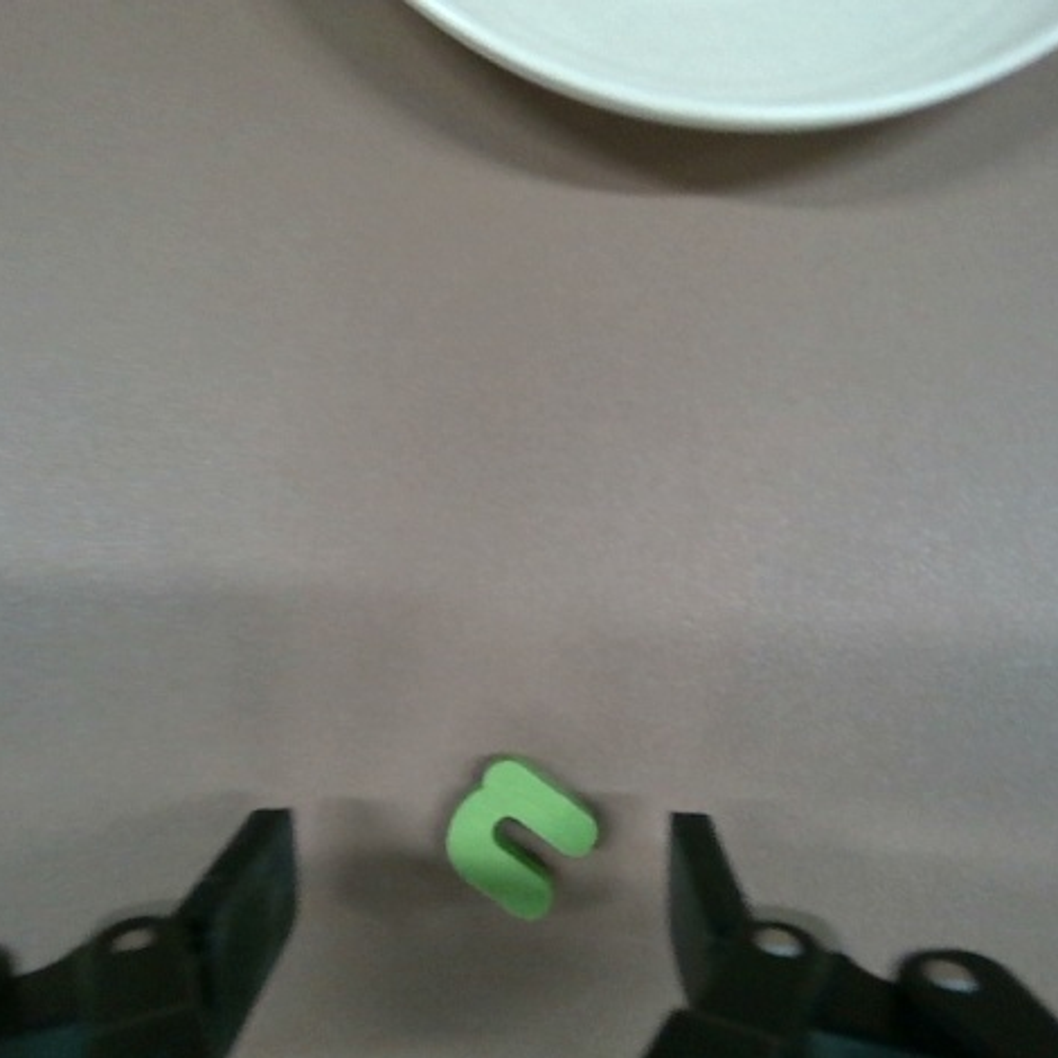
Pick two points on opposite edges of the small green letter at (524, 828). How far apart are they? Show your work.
Real size ≈ 2.4 cm
Edges: (480, 891), (554, 786)
Size in the image = √((554 − 480)² + (891 − 786)²) = 128 px
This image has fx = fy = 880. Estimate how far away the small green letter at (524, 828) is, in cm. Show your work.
Depth = focal length × real size / size in the image = 880 × 2.4 / 128 = 16.5 cm
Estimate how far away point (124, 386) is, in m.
0.171
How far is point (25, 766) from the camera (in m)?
0.167
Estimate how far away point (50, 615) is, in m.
0.168
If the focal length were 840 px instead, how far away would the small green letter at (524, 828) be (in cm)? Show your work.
Depth = focal length × real size / size in the image = 840 × 2.4 / 128 = 15.8 cm
